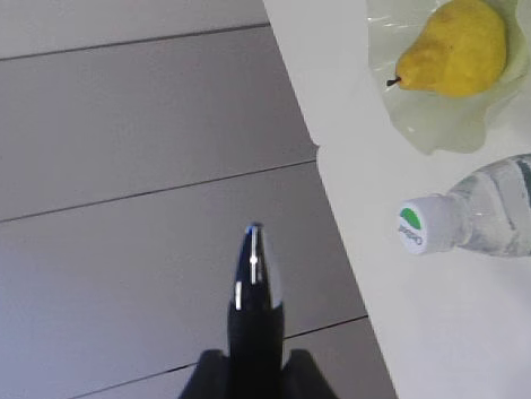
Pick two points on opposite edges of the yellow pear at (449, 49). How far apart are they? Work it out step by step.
Actual size ≈ 7.6 cm
Opposite edges: (407, 49), (507, 49)
Size in pixels = 507 - 407 = 100 px
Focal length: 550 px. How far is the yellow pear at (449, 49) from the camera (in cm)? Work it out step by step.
Depth = focal length · actual size / size in pixels = 550 · 7.6 / 100 = 41.8 cm
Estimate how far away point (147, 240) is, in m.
1.308
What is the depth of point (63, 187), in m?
1.320
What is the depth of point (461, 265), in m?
0.585
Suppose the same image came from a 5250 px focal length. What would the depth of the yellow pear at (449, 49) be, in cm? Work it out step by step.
Depth = focal length · actual size / size in pixels = 5250 · 7.6 / 100 = 399.0 cm
